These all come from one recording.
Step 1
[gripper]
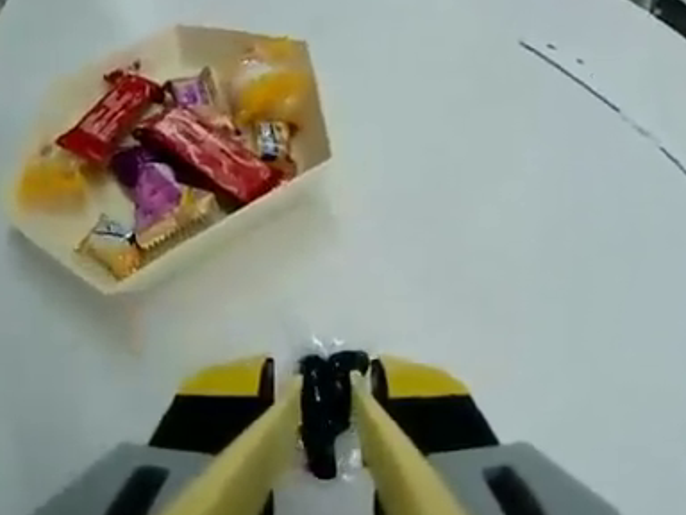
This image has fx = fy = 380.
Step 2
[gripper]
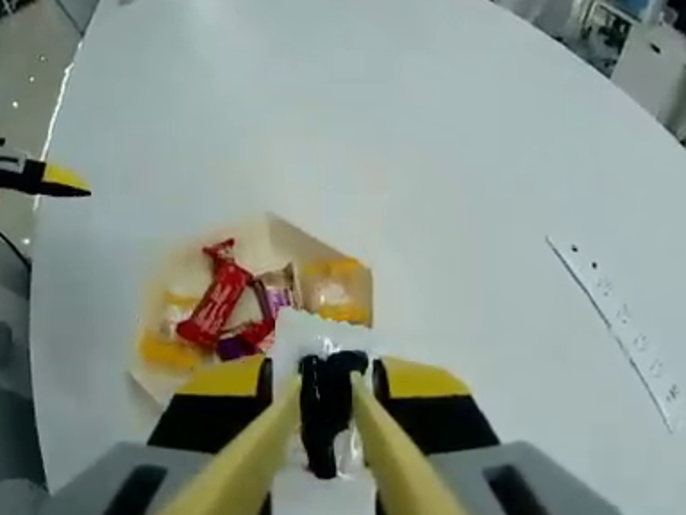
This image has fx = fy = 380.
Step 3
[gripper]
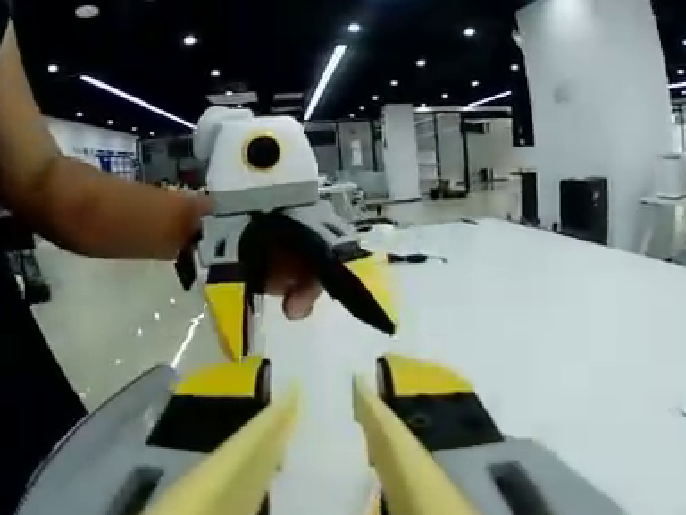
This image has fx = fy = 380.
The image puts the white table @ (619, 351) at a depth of 54.0 cm.
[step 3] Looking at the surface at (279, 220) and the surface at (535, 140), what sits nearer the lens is the surface at (279, 220).
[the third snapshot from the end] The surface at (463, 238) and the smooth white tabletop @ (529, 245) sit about 3.9 cm from each other.
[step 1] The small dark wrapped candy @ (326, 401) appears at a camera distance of 13.3 cm.
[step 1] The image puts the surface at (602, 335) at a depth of 15.9 cm.
